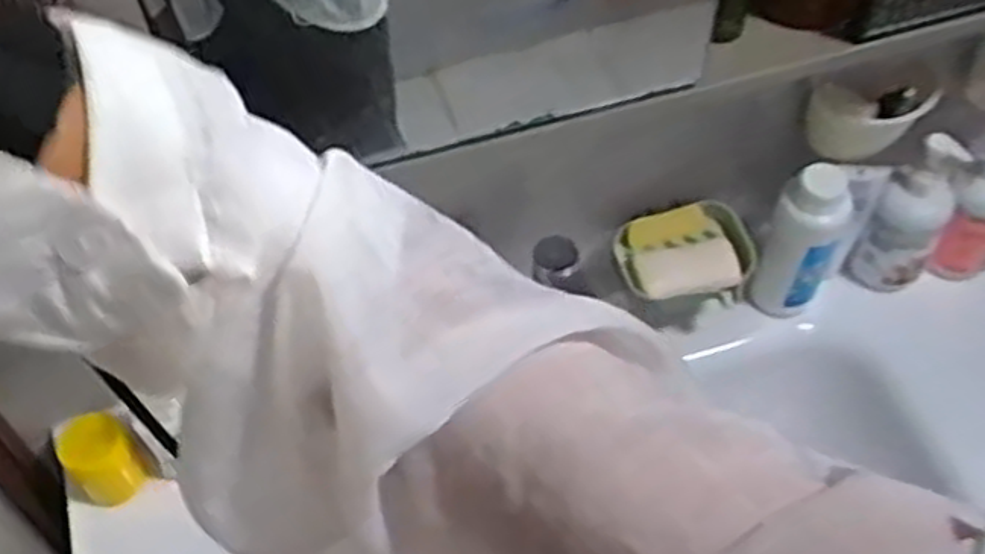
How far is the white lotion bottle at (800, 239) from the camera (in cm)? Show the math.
Edges: (829, 163), (775, 316)
Physical span: about 16.1 cm
Apparent span = sqrt((829 - 775)^2 + (316 - 163)^2) = 162 px
Focal length: about 1020 px
Depth = focal length * physical span / apparent span = 1020 * 16.1 / 162 = 101.4 cm
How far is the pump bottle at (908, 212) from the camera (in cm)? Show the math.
Edges: (951, 136), (870, 289)
Physical span: about 17.4 cm
Apparent span = sqrt((951 - 870)^2 + (289 - 136)^2) = 173 px
Depth = focal length * physical span / apparent span = 1020 * 17.4 / 173 = 102.6 cm
